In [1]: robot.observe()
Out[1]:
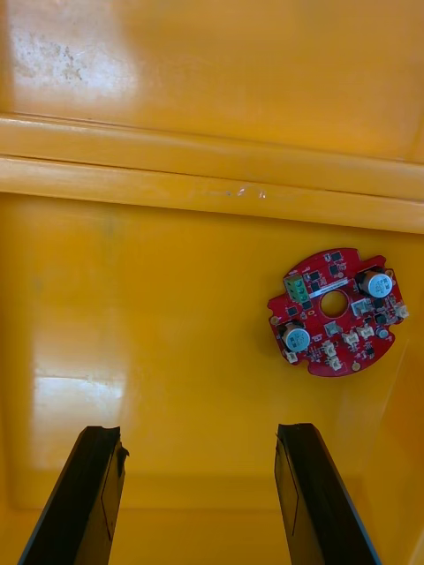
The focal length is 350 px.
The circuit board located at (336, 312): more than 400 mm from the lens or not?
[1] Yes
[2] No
[2] No
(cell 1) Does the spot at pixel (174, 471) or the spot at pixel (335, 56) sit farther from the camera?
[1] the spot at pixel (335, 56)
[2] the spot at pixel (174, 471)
[2] the spot at pixel (174, 471)
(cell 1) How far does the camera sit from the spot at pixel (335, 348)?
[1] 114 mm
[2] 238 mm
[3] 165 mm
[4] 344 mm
[2] 238 mm
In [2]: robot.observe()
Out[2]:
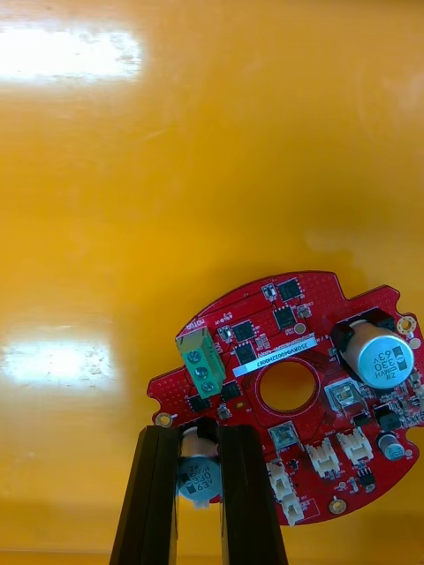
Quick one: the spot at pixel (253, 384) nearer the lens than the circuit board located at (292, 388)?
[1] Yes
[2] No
[1] Yes
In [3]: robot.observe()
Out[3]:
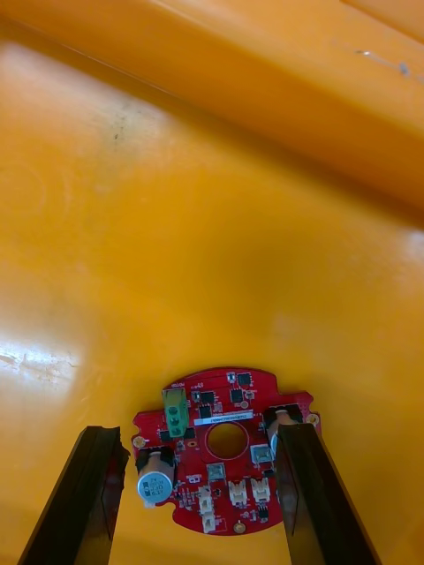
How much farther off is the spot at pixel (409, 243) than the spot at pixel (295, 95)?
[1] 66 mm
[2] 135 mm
[1] 66 mm
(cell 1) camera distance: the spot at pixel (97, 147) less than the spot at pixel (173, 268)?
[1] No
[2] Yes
[2] Yes
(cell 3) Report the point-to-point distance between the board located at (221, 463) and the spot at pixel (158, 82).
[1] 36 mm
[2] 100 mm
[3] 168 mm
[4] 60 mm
[3] 168 mm
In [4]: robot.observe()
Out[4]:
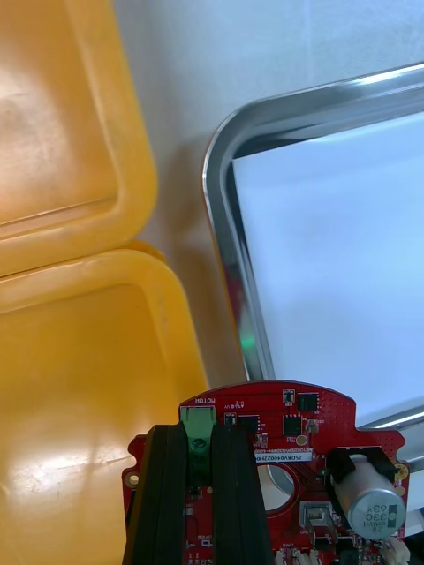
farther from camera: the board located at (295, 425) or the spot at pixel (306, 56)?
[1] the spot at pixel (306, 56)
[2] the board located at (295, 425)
[1] the spot at pixel (306, 56)
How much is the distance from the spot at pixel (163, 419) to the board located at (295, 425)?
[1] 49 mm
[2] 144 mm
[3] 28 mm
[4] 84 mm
[2] 144 mm
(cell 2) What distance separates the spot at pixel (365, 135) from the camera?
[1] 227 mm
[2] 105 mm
[2] 105 mm
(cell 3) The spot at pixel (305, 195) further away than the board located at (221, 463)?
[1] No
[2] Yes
[1] No
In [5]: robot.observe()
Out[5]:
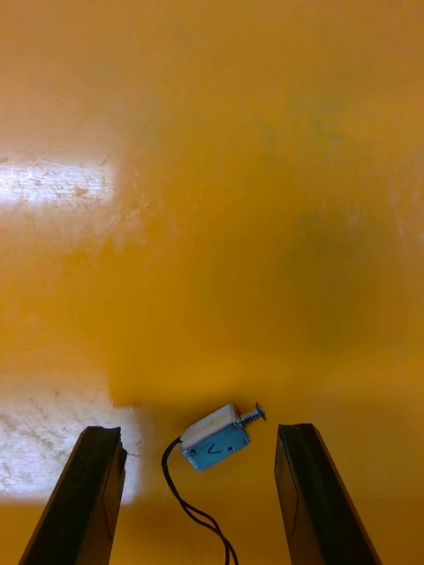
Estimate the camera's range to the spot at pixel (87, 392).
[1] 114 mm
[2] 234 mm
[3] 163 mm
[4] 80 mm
[1] 114 mm
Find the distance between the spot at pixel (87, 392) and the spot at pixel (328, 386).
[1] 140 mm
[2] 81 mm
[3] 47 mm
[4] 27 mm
[2] 81 mm
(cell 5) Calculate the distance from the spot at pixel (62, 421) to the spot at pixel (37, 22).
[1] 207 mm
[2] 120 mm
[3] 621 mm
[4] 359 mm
[2] 120 mm
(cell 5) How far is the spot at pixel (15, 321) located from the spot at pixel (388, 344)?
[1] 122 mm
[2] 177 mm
[1] 122 mm
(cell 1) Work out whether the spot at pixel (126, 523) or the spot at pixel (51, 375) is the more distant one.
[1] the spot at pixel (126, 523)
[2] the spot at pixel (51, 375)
[1] the spot at pixel (126, 523)
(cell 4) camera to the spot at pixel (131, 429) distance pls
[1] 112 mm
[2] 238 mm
[2] 238 mm
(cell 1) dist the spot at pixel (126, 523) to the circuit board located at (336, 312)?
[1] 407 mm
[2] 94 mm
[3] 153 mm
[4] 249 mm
[4] 249 mm
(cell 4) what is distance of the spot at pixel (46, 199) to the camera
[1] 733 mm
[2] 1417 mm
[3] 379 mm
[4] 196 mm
[4] 196 mm
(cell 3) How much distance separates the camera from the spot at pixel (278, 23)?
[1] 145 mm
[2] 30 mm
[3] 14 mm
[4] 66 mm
[4] 66 mm
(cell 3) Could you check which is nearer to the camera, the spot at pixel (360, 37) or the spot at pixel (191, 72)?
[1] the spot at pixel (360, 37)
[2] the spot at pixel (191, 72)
[1] the spot at pixel (360, 37)
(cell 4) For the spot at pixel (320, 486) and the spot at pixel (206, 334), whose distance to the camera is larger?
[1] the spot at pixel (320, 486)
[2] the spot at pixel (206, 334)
[2] the spot at pixel (206, 334)
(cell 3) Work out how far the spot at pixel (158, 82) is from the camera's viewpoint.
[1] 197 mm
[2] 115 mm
[2] 115 mm
